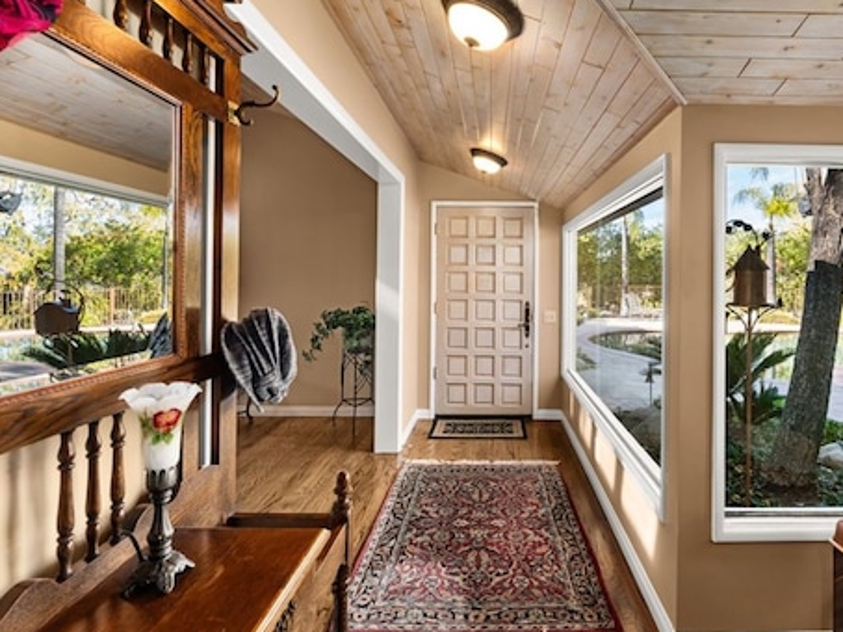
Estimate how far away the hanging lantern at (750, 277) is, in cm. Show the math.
Opposite edges: (752, 245), (752, 309)
Real size: about 25.4 cm
Size in pixels = 309 - 245 = 64 px
Focal length: about 490 px
Distance from the camera = focal length * real size / size in pixels = 490 * 25.4 / 64 = 194.5 cm
